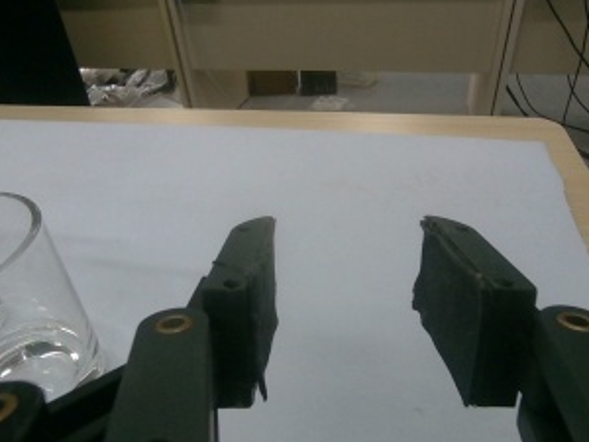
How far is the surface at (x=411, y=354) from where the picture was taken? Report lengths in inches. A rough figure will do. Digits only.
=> 8
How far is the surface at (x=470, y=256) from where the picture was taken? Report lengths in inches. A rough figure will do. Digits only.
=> 3
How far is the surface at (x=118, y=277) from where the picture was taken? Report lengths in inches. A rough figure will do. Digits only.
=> 10
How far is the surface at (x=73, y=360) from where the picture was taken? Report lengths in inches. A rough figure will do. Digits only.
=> 7
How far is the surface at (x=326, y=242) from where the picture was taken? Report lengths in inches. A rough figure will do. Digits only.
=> 10
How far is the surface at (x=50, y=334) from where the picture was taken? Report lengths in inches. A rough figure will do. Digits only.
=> 6
